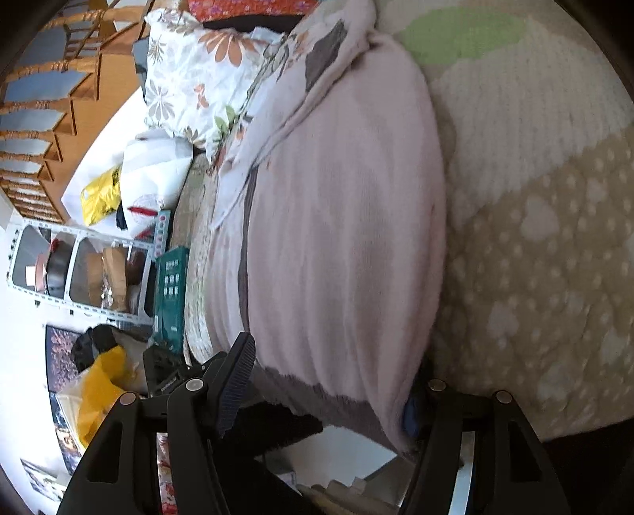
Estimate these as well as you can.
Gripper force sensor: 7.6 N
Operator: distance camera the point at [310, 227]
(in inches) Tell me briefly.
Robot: 6.0 inches or so.
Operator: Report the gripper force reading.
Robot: 7.6 N
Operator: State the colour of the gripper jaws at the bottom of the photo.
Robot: Black
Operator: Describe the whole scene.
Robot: A bed with a patterned quilt and a pale pink blanket fills much of the view, which is turned on its side. Beyond it are a floral pillow, a wooden stair railing, a white shelf unit holding assorted items, and a green box. Black gripper jaws reach in from the bottom edge.
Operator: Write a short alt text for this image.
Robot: A sideways wide-angle view of a bed with a pink blanket and a floral pillow, seen past a gripper.
